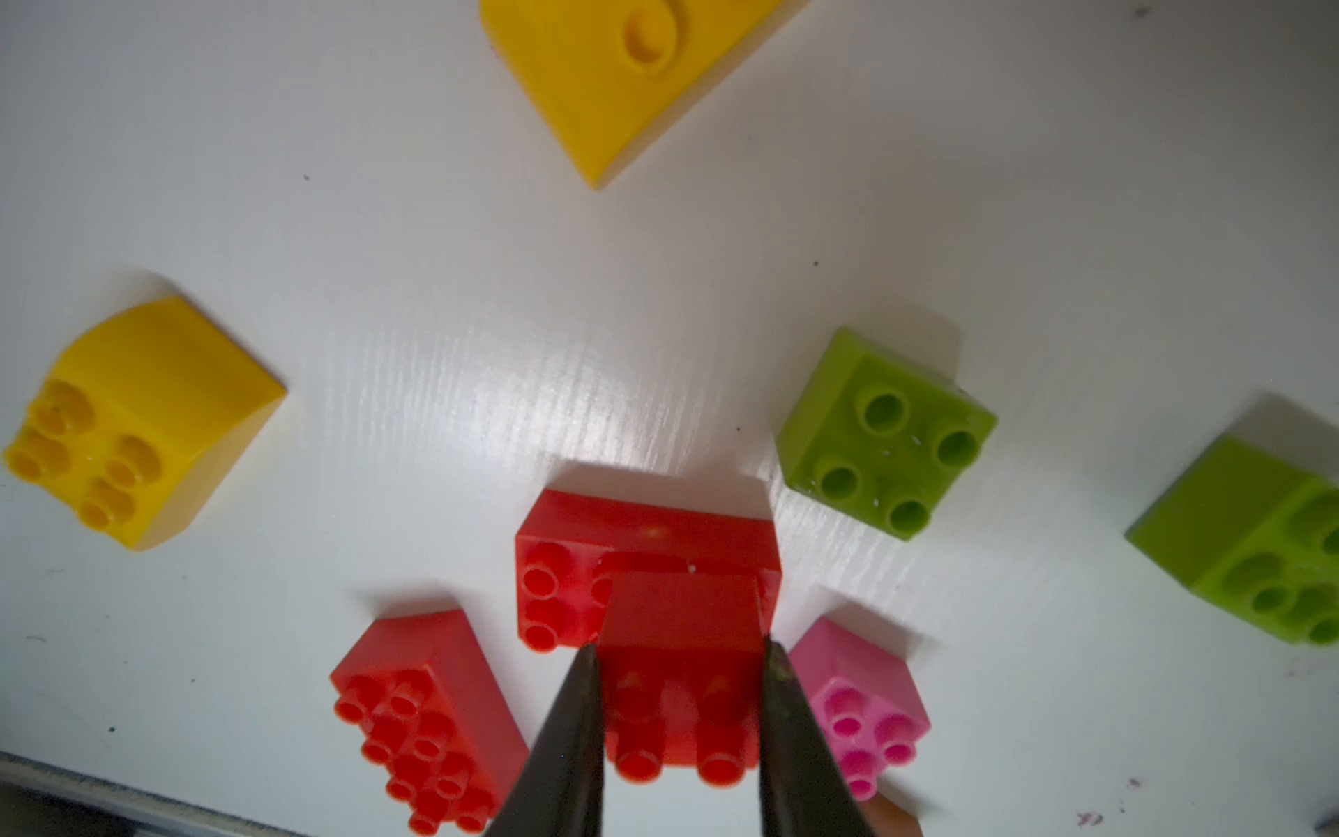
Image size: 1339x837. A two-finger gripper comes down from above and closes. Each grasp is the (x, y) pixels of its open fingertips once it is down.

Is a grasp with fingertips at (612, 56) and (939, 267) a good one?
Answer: No

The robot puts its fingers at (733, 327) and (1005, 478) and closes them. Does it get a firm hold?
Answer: Yes

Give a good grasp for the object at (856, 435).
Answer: [[816, 511], [930, 320]]

